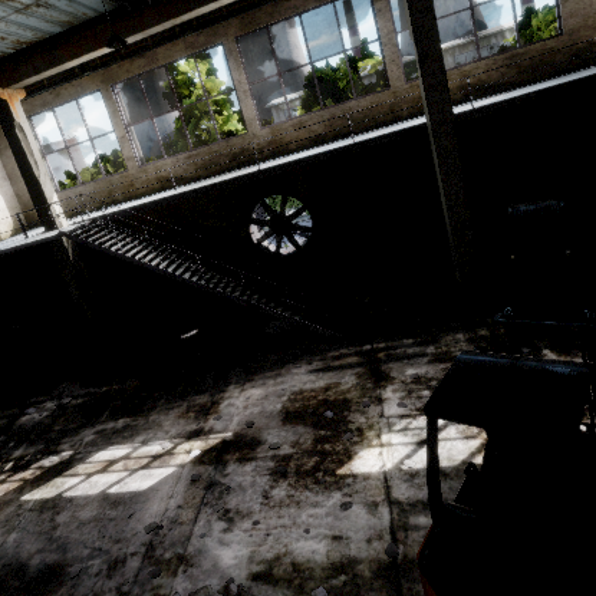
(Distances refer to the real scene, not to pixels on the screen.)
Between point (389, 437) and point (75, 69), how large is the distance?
13207mm

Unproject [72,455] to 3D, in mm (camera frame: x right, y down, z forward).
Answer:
(-4520, 3128, 8929)

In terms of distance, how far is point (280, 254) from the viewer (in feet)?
47.8

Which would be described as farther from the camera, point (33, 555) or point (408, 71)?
point (408, 71)

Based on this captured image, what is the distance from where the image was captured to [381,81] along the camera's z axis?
86.2ft

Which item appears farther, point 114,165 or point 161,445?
point 114,165

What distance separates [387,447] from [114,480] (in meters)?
4.65

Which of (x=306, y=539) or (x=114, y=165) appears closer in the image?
(x=306, y=539)

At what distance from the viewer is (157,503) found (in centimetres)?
724

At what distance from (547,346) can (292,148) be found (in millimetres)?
8149

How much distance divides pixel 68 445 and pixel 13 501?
4.80 ft

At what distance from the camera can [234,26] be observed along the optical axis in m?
12.0

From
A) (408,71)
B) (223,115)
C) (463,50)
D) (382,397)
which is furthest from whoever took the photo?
(463,50)

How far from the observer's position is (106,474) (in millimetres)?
8157

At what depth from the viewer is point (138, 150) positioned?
18018mm

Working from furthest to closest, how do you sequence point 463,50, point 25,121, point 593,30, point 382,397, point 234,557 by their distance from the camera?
point 463,50 > point 593,30 > point 25,121 > point 382,397 > point 234,557

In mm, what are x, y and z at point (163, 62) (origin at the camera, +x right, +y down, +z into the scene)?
(-3975, -6933, 12509)

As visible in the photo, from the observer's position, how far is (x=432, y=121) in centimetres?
987

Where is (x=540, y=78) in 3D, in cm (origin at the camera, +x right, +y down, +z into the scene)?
(603, -561, 1212)

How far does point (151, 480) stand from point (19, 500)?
8.58 ft

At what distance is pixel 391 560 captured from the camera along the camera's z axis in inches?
223

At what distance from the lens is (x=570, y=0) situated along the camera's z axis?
11.4m

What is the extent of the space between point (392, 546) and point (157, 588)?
2924 millimetres
